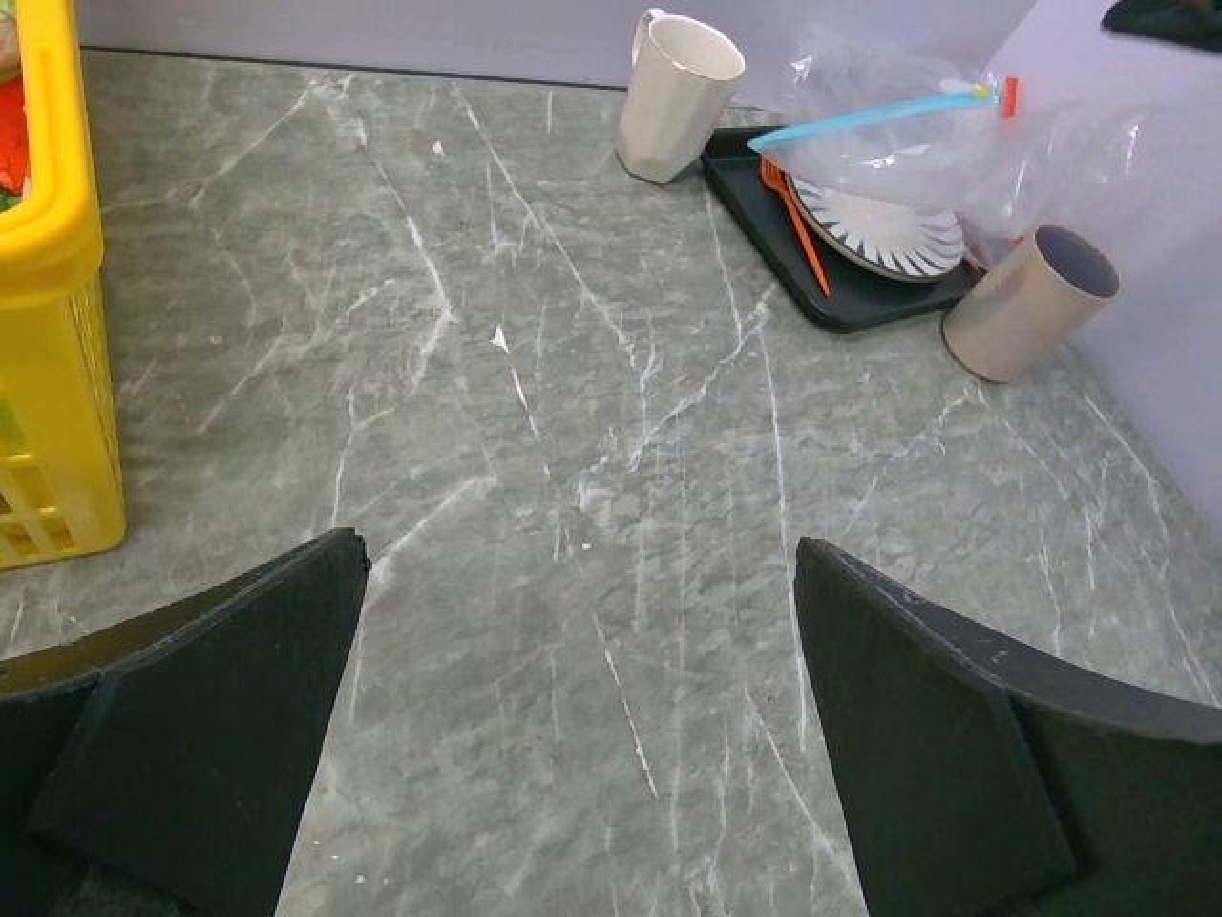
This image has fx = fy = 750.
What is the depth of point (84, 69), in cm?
52.7
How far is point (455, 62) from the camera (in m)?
0.668
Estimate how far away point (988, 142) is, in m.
0.797
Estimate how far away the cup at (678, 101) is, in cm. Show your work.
True size ≈ 7.8 cm
Edge pixels: (629, 88), (721, 113)
Size in pixels = √((721 − 629)² + (113 − 88)²) = 95 px
Distance from the camera = focal length × true size / size in pixels = 750 × 7.8 / 95 = 61.6 cm
